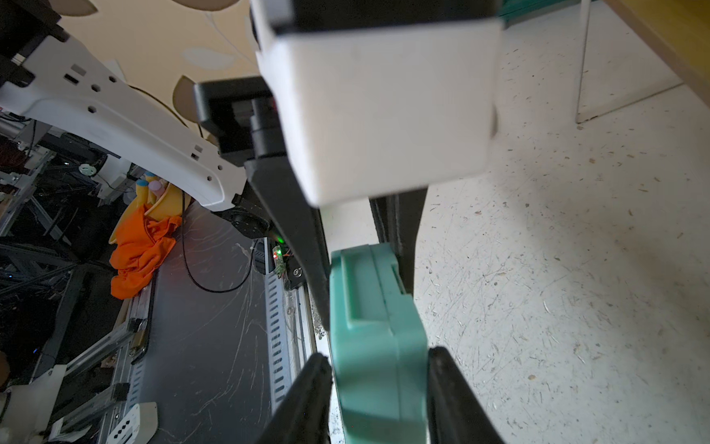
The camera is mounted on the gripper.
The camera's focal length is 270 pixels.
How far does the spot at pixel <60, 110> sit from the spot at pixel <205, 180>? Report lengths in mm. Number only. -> 128
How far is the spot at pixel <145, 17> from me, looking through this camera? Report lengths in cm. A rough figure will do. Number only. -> 50
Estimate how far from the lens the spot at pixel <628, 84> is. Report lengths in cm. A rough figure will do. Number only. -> 28
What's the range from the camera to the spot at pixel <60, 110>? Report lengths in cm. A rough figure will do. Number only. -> 25
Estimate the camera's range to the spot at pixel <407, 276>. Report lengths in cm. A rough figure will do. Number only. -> 12
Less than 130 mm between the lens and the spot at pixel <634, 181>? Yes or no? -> No
